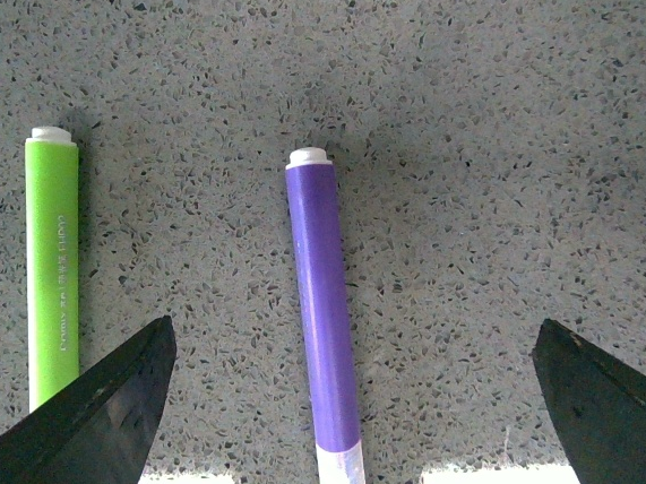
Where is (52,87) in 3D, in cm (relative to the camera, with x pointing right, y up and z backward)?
(-9.4, 5.4, -15.3)

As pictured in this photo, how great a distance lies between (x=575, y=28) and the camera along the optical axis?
0.484 feet

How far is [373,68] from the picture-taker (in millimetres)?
150

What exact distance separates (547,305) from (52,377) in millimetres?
166

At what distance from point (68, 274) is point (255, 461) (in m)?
0.091

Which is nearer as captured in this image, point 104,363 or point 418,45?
point 104,363

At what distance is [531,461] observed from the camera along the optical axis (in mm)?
154

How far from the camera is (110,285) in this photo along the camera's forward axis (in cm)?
15.5

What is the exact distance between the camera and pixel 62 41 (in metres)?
0.152

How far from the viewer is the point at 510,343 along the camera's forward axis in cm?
15.2

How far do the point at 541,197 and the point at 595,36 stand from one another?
0.179ft

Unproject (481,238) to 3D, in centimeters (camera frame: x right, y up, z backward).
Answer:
(5.3, 0.1, -15.1)

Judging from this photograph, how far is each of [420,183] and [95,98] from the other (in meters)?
0.115

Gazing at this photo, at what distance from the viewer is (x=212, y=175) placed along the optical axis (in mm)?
153

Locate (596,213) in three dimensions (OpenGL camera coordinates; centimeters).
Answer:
(9.0, 0.9, -15.0)

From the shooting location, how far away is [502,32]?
0.486ft

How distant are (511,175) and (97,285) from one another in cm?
14.6

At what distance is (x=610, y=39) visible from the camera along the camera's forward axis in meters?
0.147

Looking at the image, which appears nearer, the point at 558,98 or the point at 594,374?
the point at 594,374
